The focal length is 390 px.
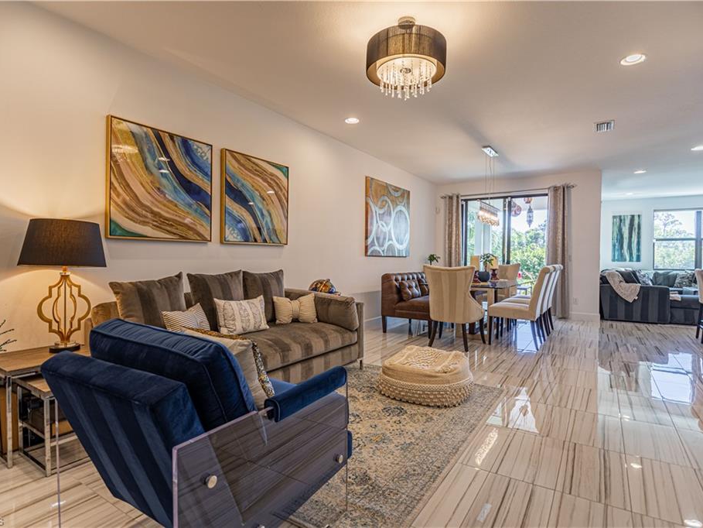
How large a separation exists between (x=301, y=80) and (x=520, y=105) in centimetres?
226

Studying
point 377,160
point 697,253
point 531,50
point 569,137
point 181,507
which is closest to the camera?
point 181,507

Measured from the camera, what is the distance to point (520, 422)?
2.63m

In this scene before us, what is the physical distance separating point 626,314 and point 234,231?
6887 mm

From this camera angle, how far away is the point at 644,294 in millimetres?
6790

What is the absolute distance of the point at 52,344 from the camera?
255 cm

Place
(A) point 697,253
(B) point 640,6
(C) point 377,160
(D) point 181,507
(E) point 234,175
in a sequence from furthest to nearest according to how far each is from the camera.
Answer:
1. (A) point 697,253
2. (C) point 377,160
3. (E) point 234,175
4. (B) point 640,6
5. (D) point 181,507

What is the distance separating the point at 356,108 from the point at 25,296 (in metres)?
3.30

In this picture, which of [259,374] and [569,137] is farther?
[569,137]

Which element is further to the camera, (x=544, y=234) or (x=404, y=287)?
(x=544, y=234)

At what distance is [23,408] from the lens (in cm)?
214

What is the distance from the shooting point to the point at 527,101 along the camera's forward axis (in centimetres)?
396

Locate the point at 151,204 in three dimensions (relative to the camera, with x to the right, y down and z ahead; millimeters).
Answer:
(-1603, -479, 3093)

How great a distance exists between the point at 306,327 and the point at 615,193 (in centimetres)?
919

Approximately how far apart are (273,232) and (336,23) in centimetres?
218

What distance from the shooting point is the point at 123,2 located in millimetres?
2453

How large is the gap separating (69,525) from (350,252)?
4349 mm

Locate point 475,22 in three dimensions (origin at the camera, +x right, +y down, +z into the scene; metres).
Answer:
(0.83, -1.61, 2.63)

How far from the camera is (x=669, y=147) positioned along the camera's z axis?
5513 millimetres

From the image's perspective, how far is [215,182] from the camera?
12.0 feet

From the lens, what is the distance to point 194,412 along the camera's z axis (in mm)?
1107

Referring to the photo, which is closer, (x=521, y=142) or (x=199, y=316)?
(x=199, y=316)

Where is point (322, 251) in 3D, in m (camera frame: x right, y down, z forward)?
(-0.38, -0.16, 5.03)
